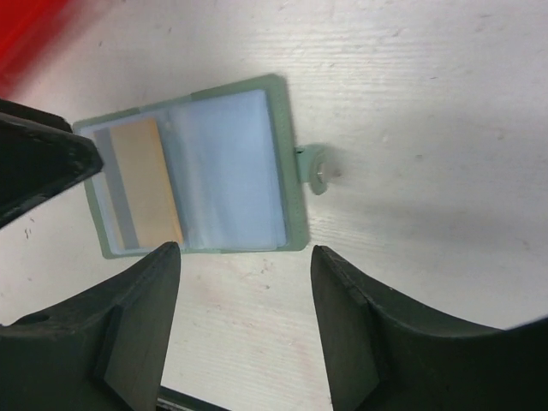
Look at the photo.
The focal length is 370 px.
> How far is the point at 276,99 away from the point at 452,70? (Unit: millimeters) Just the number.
91
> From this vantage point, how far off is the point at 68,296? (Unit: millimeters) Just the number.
310
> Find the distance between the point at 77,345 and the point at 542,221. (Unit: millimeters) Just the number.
213
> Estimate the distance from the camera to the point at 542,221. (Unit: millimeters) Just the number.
192
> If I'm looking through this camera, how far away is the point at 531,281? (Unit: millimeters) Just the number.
199
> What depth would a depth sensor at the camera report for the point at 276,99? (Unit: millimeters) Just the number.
216
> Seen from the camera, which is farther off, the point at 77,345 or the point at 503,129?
point at 503,129
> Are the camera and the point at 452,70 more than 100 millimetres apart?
Yes
